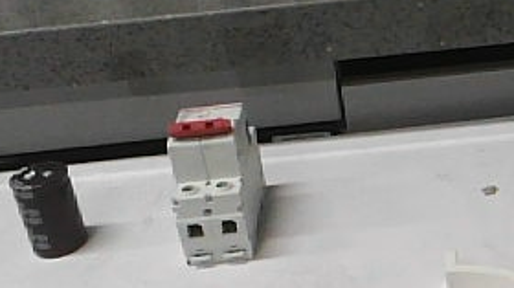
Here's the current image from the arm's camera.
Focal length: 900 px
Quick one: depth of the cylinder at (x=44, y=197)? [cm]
49 centimetres
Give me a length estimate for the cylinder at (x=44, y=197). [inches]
2 inches
